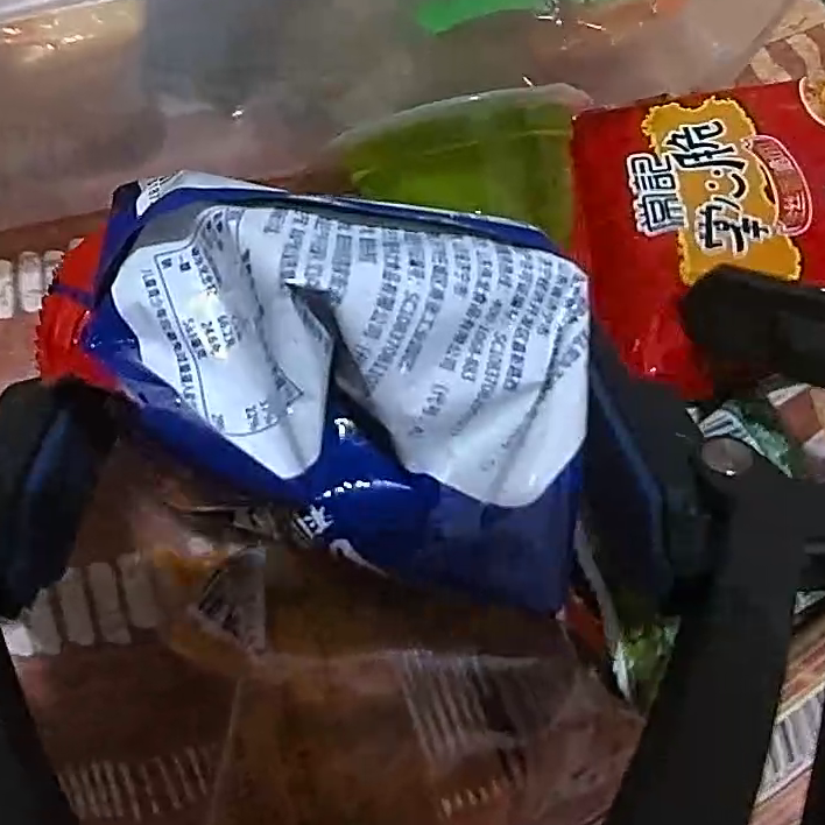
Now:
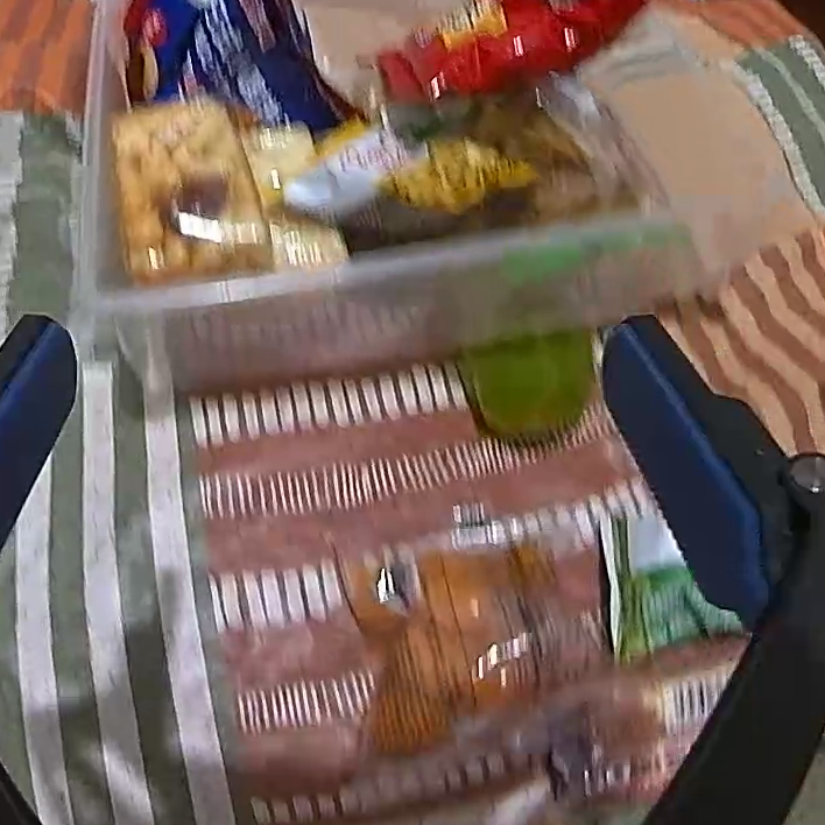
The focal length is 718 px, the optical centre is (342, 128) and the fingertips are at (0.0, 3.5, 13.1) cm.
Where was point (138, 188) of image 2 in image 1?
out of view
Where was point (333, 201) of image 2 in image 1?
out of view
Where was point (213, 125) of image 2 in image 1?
out of view
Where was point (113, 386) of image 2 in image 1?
out of view
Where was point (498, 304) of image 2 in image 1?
[407, 78]
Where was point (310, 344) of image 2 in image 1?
[101, 163]
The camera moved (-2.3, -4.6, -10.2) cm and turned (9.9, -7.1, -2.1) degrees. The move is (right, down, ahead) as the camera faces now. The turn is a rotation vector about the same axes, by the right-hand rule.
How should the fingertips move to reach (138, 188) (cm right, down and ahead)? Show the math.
Same point in image 1: out of view, so can't triangulate
Depth by eye ≈ 22.6 cm
Right of the camera ≈ -6.6 cm
Down from the camera ≈ 2.0 cm
Offset = (right, down, depth) - fingertips = (-6.6, 2.0, 22.6) - (0.0, 3.5, 13.1) = (-6.6, -1.5, 9.5) cm
Would closing now pinch that exact spot? no
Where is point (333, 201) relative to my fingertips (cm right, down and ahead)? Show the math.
Same point in image 1: out of view, so can't triangulate
Depth by eye ≈ 24.6 cm
Right of the camera = (x - centre x) * depth / focal length = (333 - 342) * 24.6 / 718 = -0.3 cm
Down from the camera = (y - centre y) * depth / focal length = (201 - 128) * 24.6 / 718 = 2.5 cm
Offset = (right, down, depth) - fingertips = (-0.3, 2.5, 24.6) - (0.0, 3.5, 13.1) = (-0.3, -1.0, 11.5) cm
Would closing now pinch that exact spot? no
